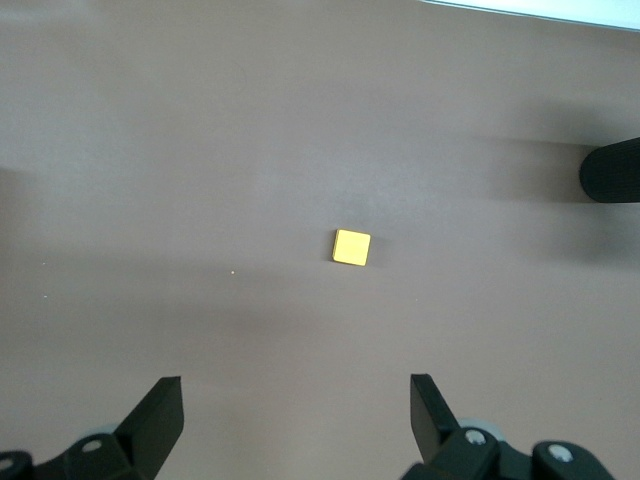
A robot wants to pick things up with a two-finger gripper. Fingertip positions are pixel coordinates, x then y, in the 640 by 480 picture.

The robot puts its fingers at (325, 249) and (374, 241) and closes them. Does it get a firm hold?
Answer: Yes

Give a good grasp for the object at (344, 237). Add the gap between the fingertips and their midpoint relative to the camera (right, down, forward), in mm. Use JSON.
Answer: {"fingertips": [[328, 242], [371, 250]], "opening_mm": 72, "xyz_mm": [44, 8, 635]}

